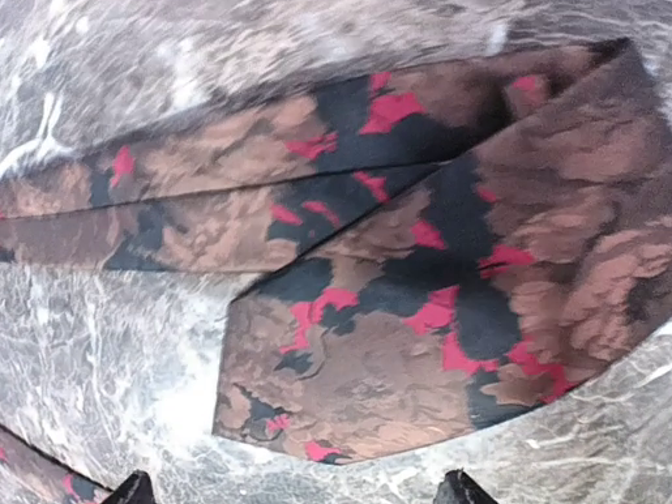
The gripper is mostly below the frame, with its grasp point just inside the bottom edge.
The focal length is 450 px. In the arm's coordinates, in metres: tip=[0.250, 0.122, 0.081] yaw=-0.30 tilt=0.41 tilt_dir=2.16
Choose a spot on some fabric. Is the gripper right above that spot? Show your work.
Fabric: at (469, 231)
Spot straight below the gripper: (352, 395)
Error right in the picture ~ 0.035 m
Error up in the picture ~ 0.057 m
Picture right, in the arm's axes = (cos(yaw), sin(yaw)) = (cos(-0.30), sin(-0.30)) = (0.955, -0.296)
Picture up, in the arm's axes = (-sin(yaw), cos(yaw)) = (0.296, 0.955)
Move = error right * picture right + error up * picture up = 0.035 * (0.955, -0.296) + 0.057 * (0.296, 0.955) = (0.050, 0.044) m
Target = tip + move = (0.250, 0.122) + (0.050, 0.044) = (0.300, 0.166) m
Distance to move = sqrt(0.050**2 + 0.044**2) = 0.067 m
Lined up (within 0.02 m)? 0.067 >= 0.02, so no
